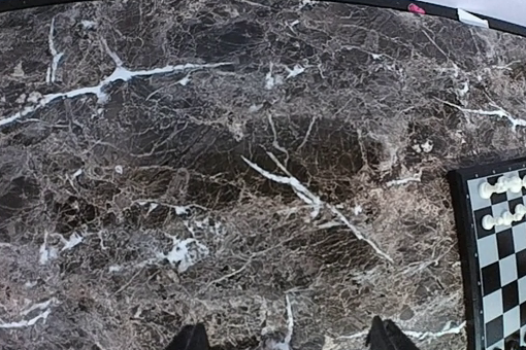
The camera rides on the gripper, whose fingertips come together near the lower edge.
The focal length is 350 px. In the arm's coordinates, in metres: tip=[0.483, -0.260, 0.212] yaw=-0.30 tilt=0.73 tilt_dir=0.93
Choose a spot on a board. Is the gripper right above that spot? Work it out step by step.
Board: at (524, 269)
Where the gripper would land: (219, 279)
Offset right in the picture ≈ 0.347 m
Offset up in the picture ≈ -0.023 m, after correcting for the viewing angle (in raw pixels, the point is above the landing spot)
Picture right, in the arm's axes = (cos(yaw), sin(yaw)) = (cos(-0.30), sin(-0.30)) = (0.955, -0.296)
Picture up, in the arm's axes = (-sin(yaw), cos(yaw)) = (0.296, 0.955)
Move = offset right · picture right + offset up · picture up = 0.347 · (0.955, -0.296) + (-0.023) · (0.296, 0.955) = (0.325, -0.125) m
New position = tip + move = (0.483, -0.260) + (0.325, -0.125) = (0.808, -0.385) m
Distance to move = √(0.325² + (-0.125)²) = 0.348 m
Lined up (within 0.02 m)? 0.348 ≥ 0.02, so no
